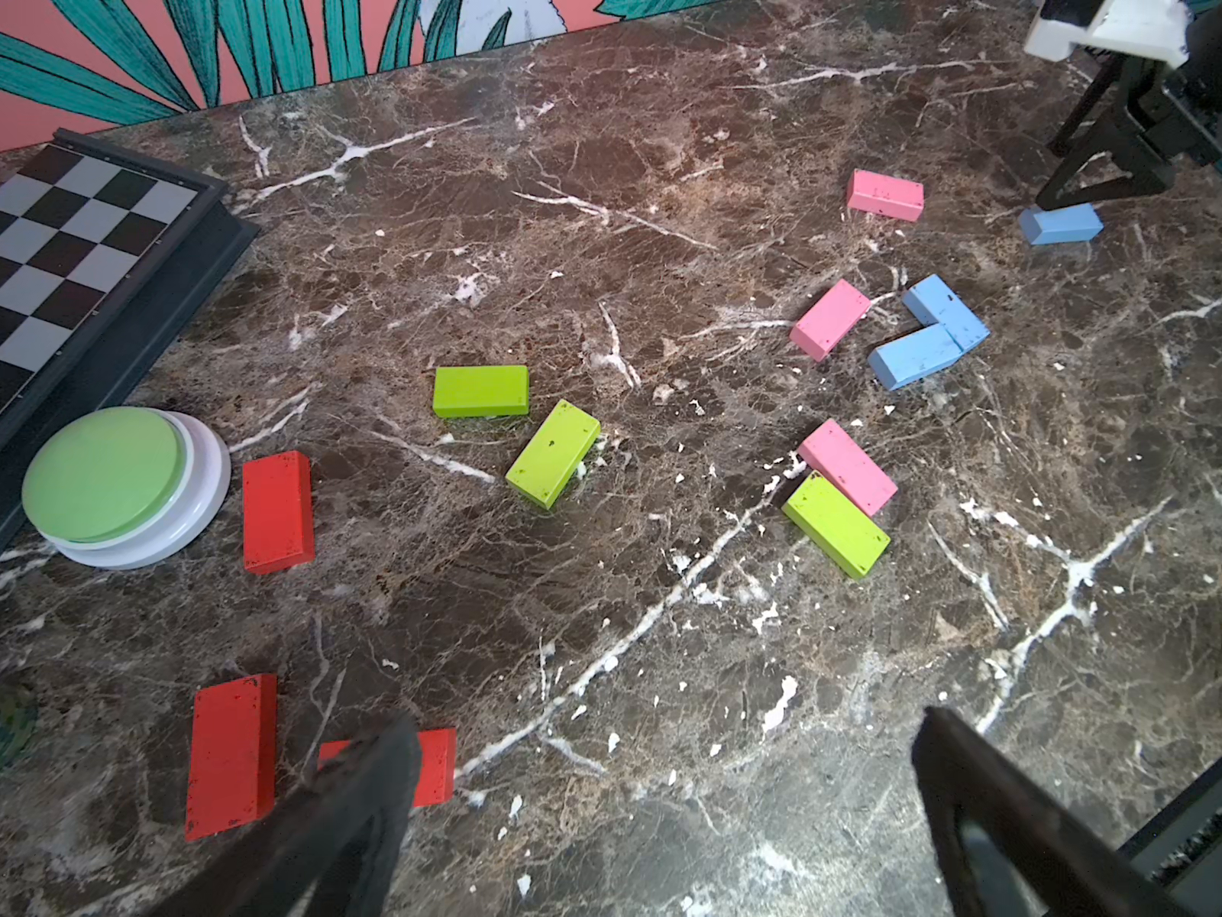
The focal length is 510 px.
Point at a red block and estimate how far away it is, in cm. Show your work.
Pixel: (276, 513)
Opposite edges: (274, 455), (280, 571)
Apparent span = sqrt((280 - 274)^2 + (571 - 455)^2) = 116 px
Actual span ≈ 6.3 cm
Depth = focal length * actual span / apparent span = 510 * 6.3 / 116 = 27.7 cm
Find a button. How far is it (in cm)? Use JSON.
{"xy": [103, 477], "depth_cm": 26.9}
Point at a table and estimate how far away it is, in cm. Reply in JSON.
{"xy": [658, 239], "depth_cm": 41.0}
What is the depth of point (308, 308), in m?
0.36
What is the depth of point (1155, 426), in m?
0.38
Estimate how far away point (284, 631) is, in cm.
28.0
